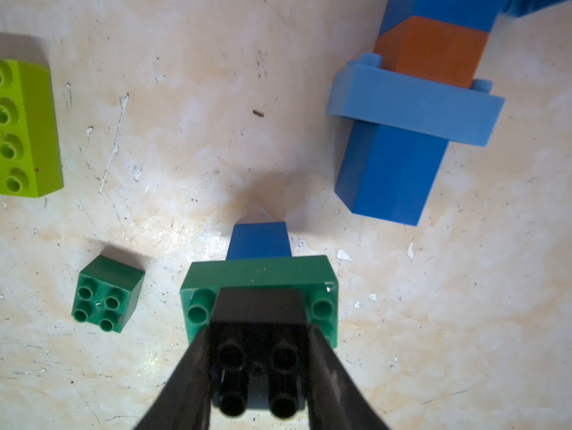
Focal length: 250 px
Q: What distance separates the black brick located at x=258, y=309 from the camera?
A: 0.085 m.
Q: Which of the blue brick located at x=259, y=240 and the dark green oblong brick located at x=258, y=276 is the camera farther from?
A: The blue brick.
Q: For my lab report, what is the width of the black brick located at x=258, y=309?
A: 0.031 m.
